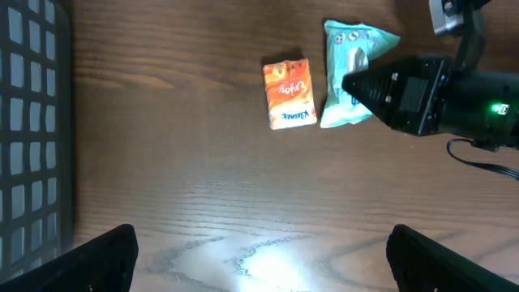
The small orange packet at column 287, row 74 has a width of 2.0 in.
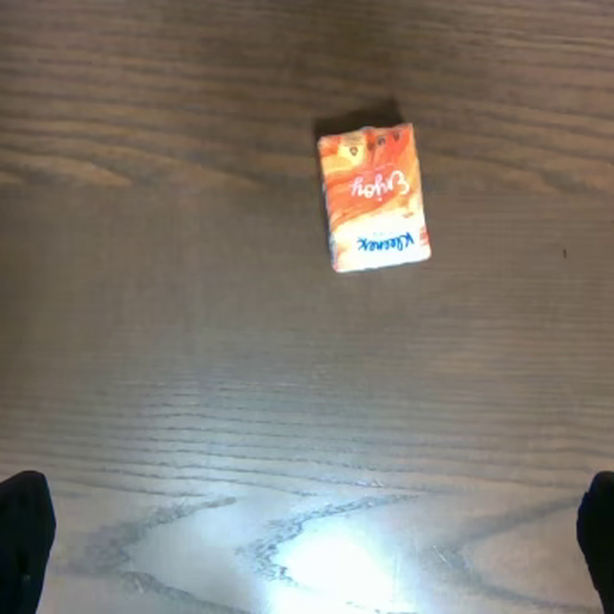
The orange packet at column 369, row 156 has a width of 2.0 in.
